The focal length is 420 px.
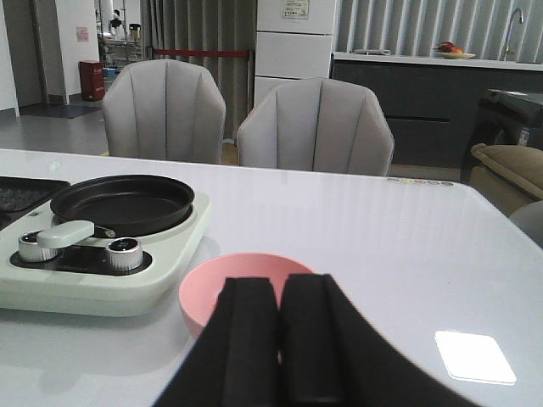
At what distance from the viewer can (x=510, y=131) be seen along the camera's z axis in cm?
179.8

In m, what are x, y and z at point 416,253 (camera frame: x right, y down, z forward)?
(0.203, 0.083, 0.580)

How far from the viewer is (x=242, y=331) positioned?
3.45 inches

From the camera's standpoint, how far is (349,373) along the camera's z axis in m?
0.07

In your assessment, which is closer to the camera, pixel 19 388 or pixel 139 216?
pixel 19 388

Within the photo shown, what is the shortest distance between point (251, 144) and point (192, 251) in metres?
0.87

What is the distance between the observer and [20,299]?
381 mm

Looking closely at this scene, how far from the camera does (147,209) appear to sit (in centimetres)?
53.6

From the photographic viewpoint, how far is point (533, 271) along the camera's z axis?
0.55 meters

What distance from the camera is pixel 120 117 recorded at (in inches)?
66.64

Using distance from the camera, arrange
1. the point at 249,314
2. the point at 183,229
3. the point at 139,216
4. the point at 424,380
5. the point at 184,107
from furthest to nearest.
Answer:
the point at 184,107 → the point at 139,216 → the point at 183,229 → the point at 249,314 → the point at 424,380

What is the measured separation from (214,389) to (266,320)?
26 mm

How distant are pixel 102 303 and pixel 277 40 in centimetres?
308.5

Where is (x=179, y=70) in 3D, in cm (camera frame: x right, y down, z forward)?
(-38.3, -52.4, 178.8)

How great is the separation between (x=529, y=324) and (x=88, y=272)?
1.469 feet

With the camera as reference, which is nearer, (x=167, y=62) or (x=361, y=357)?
(x=361, y=357)

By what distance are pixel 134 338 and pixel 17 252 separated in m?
0.14

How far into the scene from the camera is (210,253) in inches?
21.43

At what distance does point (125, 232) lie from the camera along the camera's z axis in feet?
1.46

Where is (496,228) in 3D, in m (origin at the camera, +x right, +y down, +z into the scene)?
(0.365, 0.056, 0.677)

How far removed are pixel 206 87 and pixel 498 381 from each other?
5.168 ft

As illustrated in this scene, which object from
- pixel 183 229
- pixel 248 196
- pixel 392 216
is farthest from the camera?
pixel 248 196

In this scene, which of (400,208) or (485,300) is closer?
(485,300)
